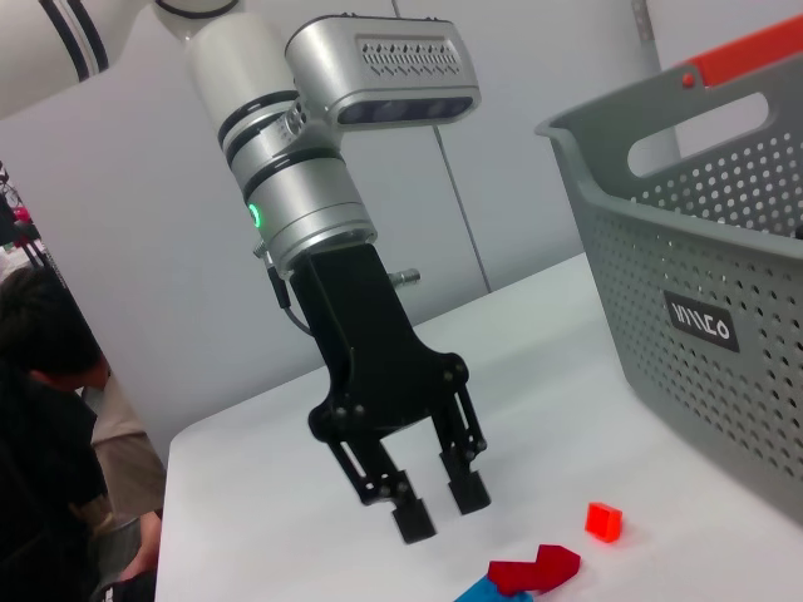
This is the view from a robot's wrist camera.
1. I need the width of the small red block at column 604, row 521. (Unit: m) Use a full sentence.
The physical width of the small red block at column 604, row 521 comes out to 0.020 m.
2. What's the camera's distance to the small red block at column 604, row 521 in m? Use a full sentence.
Measured from the camera, the small red block at column 604, row 521 is 0.413 m away.
